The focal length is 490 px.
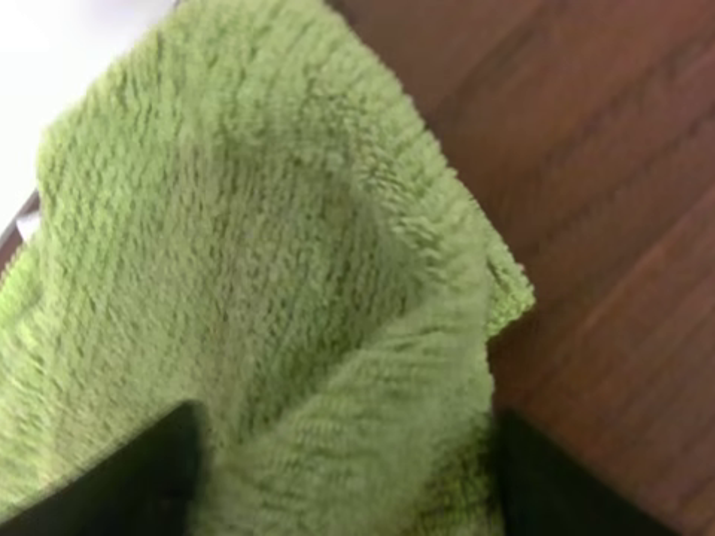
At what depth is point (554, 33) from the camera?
0.113 m

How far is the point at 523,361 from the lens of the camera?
0.105 m

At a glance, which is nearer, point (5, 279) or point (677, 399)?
point (677, 399)

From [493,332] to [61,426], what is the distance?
0.340 ft

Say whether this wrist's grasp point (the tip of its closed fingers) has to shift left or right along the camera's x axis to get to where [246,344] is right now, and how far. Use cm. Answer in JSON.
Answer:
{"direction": "left", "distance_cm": 2.0}

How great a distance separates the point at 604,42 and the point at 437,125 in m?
0.041

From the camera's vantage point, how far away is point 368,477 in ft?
0.280

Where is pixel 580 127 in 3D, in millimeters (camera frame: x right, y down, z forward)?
(50, -31, 109)

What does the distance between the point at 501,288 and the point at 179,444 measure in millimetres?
69

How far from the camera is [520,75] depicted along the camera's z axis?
115 mm

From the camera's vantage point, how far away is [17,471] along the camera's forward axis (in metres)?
0.132

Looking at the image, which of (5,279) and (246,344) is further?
(5,279)

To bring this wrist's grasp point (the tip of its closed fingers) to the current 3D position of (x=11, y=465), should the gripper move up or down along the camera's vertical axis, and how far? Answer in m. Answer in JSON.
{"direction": "down", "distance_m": 0.021}

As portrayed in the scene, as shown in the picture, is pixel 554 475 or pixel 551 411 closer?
pixel 554 475

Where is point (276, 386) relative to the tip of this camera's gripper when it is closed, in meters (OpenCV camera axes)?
(-0.014, -0.011, 0.002)

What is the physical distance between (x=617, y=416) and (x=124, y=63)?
0.413ft

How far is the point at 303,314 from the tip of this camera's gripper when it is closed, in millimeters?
26

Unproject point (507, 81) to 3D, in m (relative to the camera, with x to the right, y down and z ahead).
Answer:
(0.036, -0.044, 0.115)

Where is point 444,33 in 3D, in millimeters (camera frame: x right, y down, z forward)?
(22, -59, 122)

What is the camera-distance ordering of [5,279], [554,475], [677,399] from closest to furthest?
1. [554,475]
2. [677,399]
3. [5,279]

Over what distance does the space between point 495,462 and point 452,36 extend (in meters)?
0.099

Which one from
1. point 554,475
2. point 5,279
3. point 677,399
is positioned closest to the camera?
point 554,475

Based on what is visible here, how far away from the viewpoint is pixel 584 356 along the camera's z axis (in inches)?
4.02

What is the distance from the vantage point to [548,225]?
10.8 cm

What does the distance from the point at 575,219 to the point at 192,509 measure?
0.316ft

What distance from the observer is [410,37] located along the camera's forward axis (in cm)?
12.5

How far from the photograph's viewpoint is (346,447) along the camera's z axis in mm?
85
